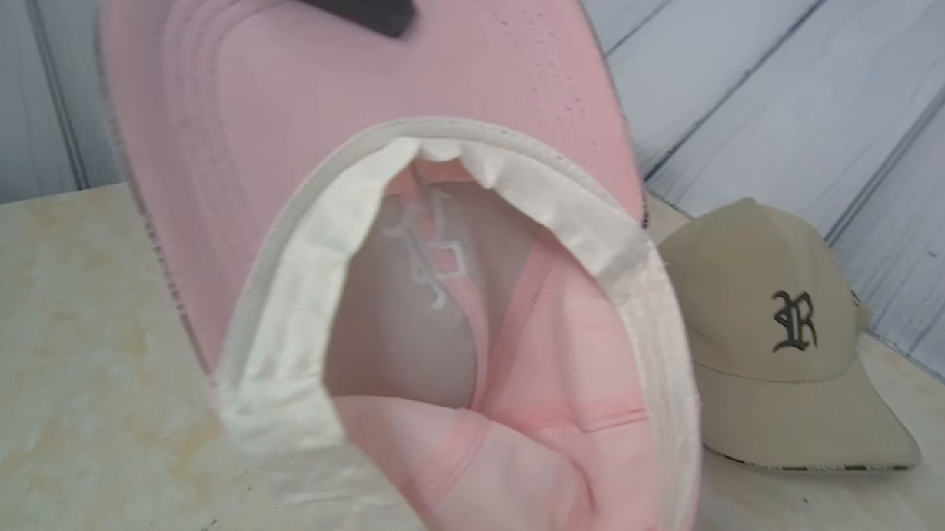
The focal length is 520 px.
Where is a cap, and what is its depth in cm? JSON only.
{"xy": [777, 316], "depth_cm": 36.1}
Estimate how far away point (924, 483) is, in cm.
34.3
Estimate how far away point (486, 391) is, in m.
0.219
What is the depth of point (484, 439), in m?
0.193
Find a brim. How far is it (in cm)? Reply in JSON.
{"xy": [249, 82], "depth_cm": 17.2}
